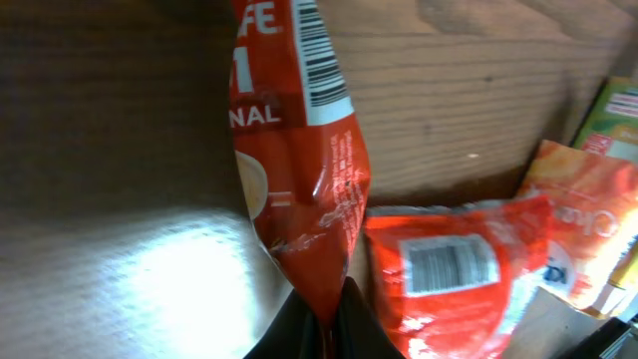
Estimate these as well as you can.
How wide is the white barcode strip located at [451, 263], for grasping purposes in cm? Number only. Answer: 2.2
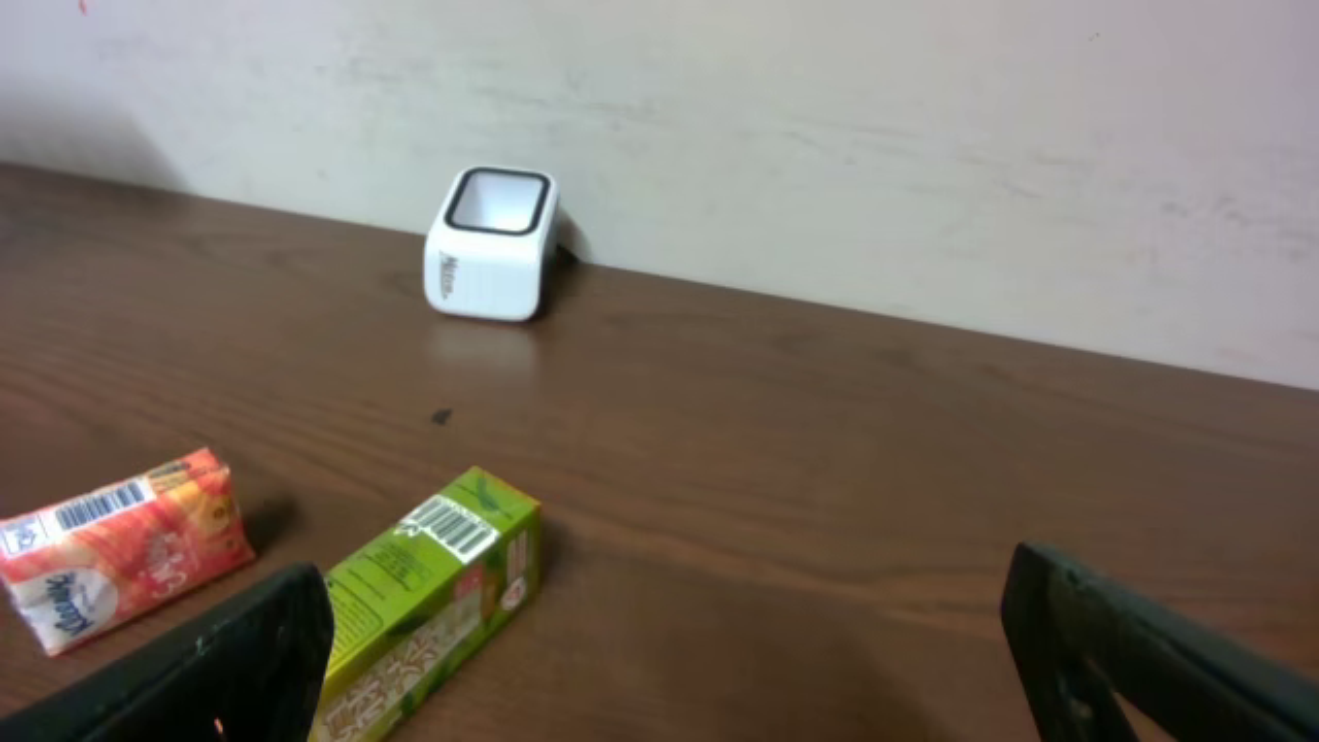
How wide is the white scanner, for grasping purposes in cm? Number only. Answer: 8.8
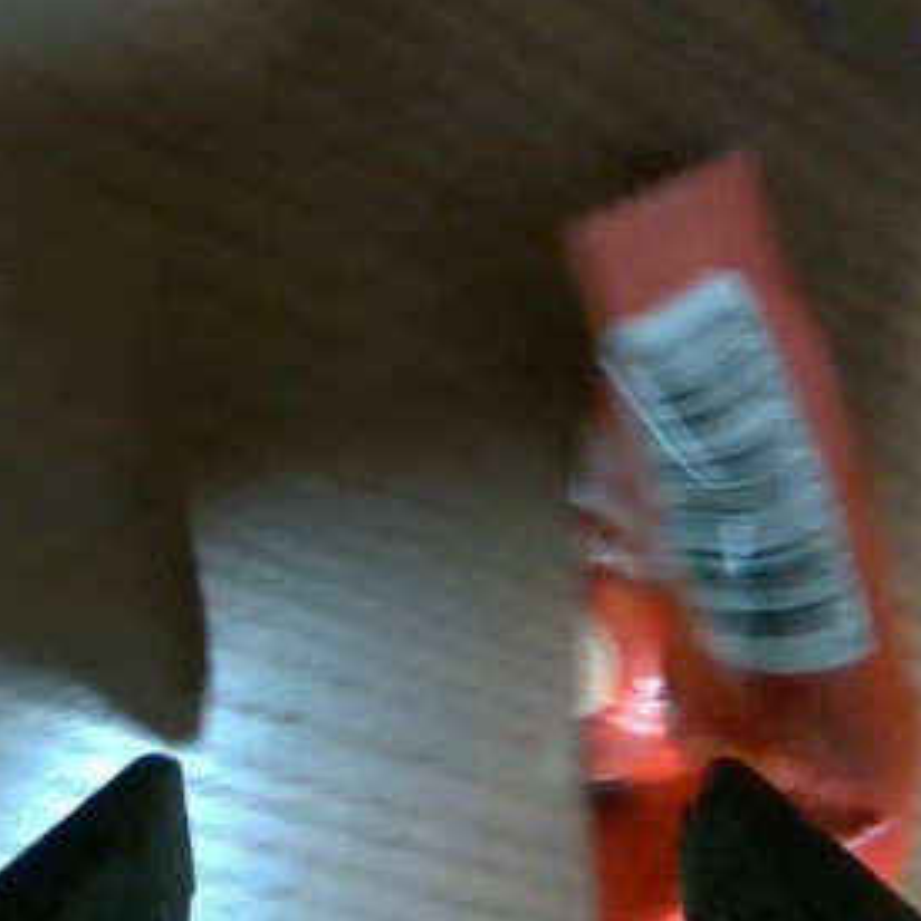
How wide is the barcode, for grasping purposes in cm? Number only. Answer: 1.4
